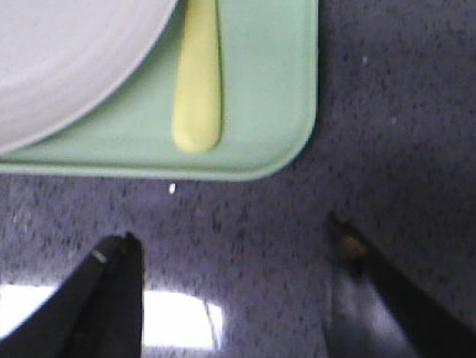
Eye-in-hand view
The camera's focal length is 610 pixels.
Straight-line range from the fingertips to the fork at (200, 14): 7.2 inches.
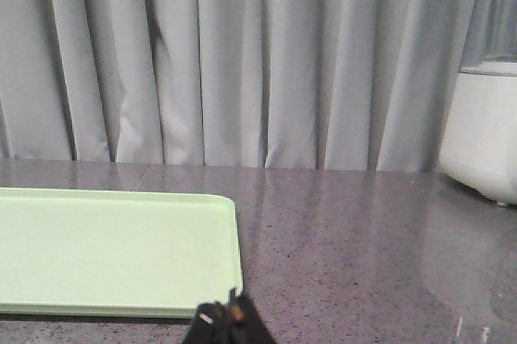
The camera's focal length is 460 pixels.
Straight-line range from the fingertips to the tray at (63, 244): 13.6 inches.
